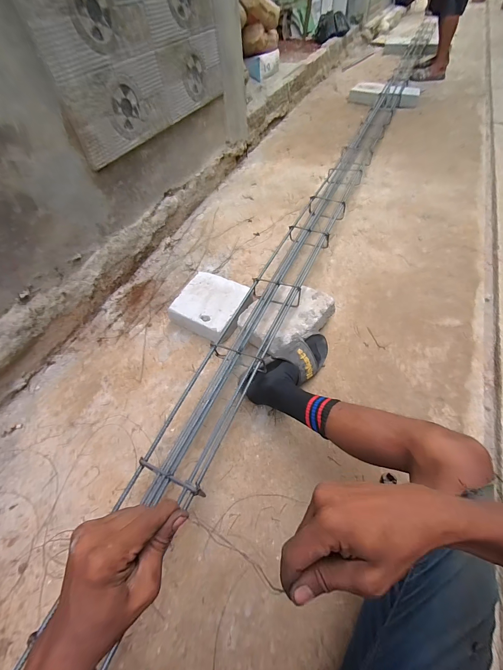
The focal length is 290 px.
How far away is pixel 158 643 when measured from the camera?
0.54m

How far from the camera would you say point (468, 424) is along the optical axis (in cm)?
73.1

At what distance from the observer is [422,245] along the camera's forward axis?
1.16 meters

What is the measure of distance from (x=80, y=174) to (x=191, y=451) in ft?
2.79

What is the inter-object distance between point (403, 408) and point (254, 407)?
1.269 feet

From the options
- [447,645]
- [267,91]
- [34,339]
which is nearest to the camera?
[447,645]

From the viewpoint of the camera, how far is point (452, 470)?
41.9 centimetres

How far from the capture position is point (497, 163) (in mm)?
1550

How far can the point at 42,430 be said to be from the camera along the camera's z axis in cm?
80.3

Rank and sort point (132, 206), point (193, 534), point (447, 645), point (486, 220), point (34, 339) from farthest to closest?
point (486, 220) > point (132, 206) > point (34, 339) > point (193, 534) > point (447, 645)

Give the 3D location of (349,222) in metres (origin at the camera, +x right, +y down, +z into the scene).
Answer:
(0.424, -0.486, 1.268)

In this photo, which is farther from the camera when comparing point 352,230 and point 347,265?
point 352,230

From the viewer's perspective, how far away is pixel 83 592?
210 millimetres

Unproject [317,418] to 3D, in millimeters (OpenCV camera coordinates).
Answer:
(138, 175, 611)

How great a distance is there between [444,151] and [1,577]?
2.45 meters

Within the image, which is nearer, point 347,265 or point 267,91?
point 347,265

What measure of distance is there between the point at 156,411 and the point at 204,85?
130.2 cm

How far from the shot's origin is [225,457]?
723 millimetres

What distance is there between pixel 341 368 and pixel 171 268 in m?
0.75

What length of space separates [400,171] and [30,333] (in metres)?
1.77

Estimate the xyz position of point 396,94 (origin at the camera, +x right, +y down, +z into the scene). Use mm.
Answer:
(1057, -1750, 2124)

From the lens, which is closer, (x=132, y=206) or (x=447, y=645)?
(x=447, y=645)

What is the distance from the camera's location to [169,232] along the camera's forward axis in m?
1.26
